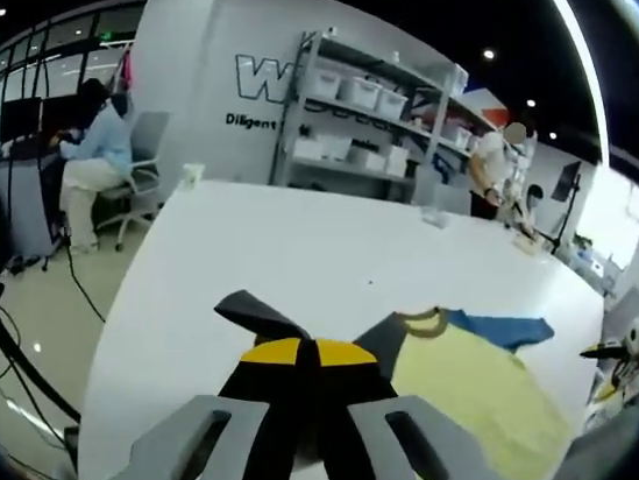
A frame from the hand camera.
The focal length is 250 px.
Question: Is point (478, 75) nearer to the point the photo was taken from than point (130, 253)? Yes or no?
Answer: No

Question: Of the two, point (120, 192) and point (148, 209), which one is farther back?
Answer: point (148, 209)

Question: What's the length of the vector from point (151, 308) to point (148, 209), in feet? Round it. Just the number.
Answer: 7

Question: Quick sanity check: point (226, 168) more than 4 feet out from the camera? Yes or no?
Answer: Yes

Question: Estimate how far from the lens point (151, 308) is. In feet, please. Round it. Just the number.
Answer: 1

